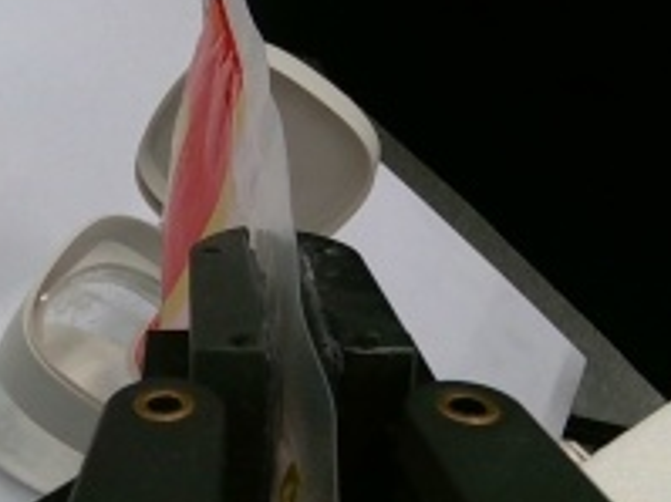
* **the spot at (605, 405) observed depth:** 151.5 centimetres
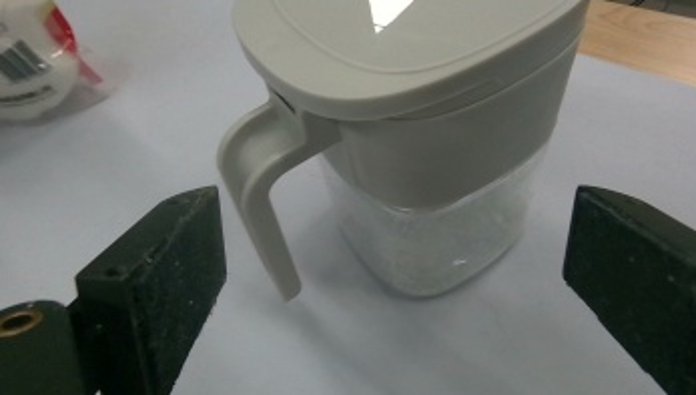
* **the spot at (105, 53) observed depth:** 33.5 centimetres
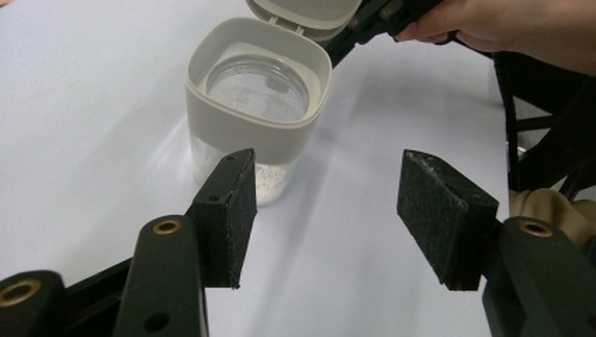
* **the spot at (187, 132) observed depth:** 25.3 centimetres
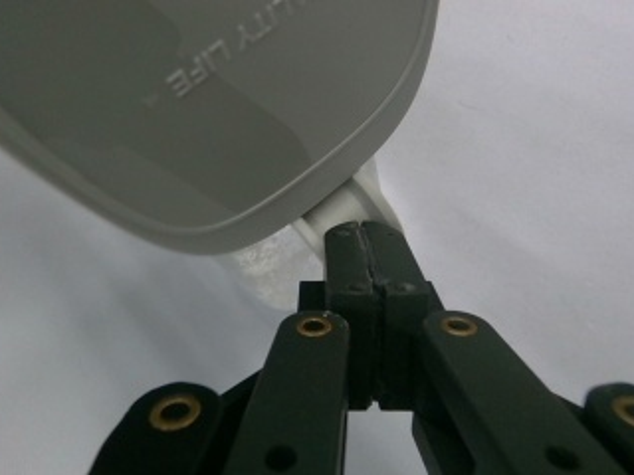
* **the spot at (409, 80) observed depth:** 9.3 centimetres
